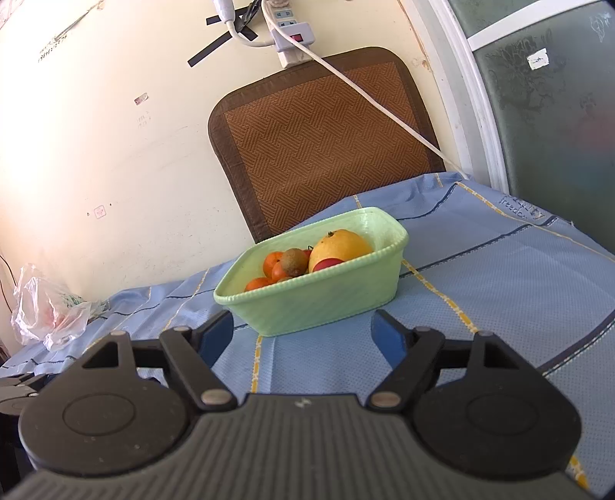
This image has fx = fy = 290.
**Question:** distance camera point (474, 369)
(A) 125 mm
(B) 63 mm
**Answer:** (B) 63 mm

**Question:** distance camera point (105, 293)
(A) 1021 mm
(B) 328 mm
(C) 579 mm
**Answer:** (C) 579 mm

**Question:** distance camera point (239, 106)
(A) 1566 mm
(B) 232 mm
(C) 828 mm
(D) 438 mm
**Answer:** (D) 438 mm

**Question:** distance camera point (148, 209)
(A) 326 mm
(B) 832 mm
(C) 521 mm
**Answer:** (C) 521 mm

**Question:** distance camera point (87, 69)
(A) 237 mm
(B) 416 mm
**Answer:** (B) 416 mm

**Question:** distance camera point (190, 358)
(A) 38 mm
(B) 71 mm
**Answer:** (B) 71 mm

